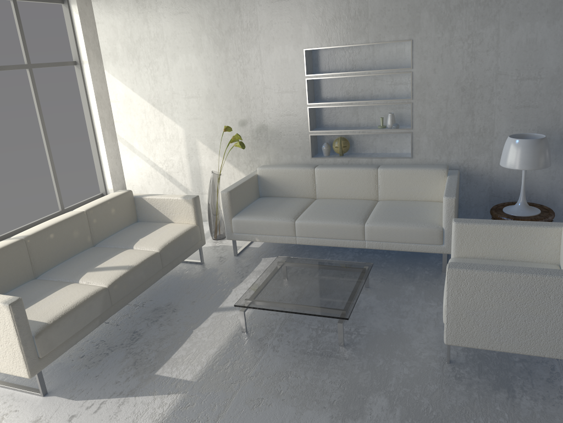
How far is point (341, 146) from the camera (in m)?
4.526
